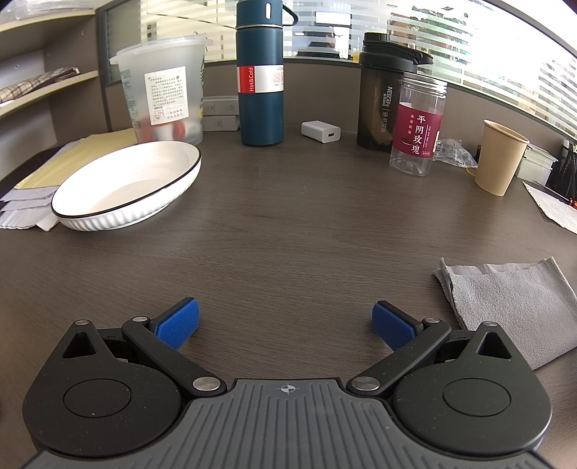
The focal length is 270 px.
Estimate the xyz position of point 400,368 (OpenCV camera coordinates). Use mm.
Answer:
(32, 35, 65)

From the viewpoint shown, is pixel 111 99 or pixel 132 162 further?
pixel 111 99

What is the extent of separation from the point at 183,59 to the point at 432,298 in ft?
1.359

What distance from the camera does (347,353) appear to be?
0.459ft

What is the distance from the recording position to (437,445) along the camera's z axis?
0.036 meters

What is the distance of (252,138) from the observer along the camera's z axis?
0.383 meters

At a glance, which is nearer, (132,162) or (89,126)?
(132,162)

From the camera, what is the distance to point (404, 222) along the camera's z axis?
0.241 m

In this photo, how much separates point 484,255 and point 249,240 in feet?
0.708

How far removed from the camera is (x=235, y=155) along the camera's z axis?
1.196 ft

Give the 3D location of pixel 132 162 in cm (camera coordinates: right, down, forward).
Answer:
(-20.4, -10.4, 30.2)

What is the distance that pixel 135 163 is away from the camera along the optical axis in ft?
0.992

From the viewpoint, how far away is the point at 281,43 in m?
0.311

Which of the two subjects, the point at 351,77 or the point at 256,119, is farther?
the point at 351,77

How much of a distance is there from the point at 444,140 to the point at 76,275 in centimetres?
58.9

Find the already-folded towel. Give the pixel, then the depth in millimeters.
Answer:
(512, 307), 152 millimeters

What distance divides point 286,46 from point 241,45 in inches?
5.95

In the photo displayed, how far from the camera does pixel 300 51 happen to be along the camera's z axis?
1.330 feet
